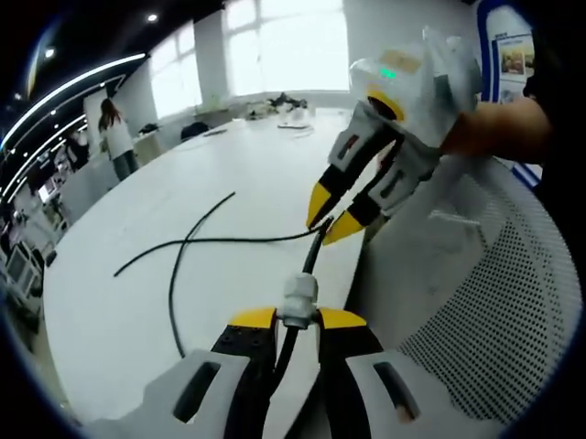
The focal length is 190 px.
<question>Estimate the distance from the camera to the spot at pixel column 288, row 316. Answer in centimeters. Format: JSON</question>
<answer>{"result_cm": 9.5}</answer>
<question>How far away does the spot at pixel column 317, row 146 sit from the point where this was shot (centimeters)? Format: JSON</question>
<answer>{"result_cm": 71.1}</answer>
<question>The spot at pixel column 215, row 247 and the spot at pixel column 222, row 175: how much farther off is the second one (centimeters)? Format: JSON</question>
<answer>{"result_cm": 23.4}</answer>
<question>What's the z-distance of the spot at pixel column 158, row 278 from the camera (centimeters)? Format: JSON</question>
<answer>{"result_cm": 28.4}</answer>
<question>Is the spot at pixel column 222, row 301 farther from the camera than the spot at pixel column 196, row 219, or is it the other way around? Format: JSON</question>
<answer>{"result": "spot at pixel column 196, row 219"}</answer>
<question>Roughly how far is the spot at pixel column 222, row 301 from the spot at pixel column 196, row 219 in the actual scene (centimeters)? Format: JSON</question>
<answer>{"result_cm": 23.0}</answer>
